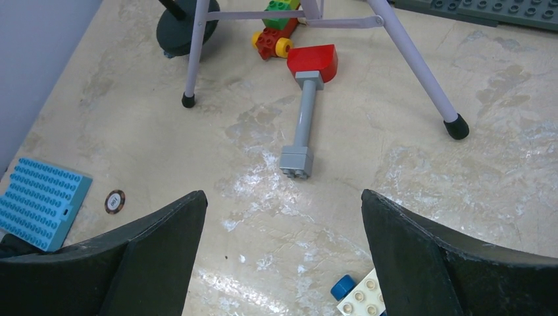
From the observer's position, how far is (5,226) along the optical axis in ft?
1.634

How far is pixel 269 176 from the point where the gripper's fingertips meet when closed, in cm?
23.2

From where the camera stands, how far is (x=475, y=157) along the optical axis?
0.304m

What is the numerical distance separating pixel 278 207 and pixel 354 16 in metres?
0.295

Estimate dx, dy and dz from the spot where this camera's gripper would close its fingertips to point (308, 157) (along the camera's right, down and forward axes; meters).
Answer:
(0.031, -0.032, 0.197)

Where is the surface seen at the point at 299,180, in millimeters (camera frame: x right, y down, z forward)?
(19, 24, 363)

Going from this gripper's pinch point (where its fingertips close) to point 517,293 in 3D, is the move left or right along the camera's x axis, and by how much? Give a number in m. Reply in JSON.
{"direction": "right", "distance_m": 0.044}

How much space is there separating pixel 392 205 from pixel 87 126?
61.0cm

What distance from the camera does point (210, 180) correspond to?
0.409 m

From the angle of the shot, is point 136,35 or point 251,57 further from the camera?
point 136,35

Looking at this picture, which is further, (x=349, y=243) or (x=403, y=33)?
(x=349, y=243)

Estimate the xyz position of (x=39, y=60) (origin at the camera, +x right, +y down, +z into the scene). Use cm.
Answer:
(-55.3, -22.8, 63.8)

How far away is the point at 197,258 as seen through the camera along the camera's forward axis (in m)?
0.377

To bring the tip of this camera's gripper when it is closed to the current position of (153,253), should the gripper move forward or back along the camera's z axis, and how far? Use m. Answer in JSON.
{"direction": "back", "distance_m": 0.057}

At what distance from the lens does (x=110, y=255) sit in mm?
70

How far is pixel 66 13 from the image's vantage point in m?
0.662

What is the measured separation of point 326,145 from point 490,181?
0.181m

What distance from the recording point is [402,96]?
1.156 feet

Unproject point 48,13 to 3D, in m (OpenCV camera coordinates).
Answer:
(-0.529, -0.332, 0.633)

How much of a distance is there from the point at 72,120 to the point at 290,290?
548 mm

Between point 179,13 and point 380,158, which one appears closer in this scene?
point 380,158

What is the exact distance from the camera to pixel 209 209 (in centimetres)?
39.4

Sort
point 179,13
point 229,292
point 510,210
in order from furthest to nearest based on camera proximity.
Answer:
point 179,13 > point 229,292 > point 510,210

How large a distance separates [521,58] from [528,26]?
0.043m

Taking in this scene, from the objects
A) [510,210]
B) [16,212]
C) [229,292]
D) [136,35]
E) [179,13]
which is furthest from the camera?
[136,35]

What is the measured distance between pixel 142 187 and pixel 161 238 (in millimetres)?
397

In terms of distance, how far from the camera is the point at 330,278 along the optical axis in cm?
31.5
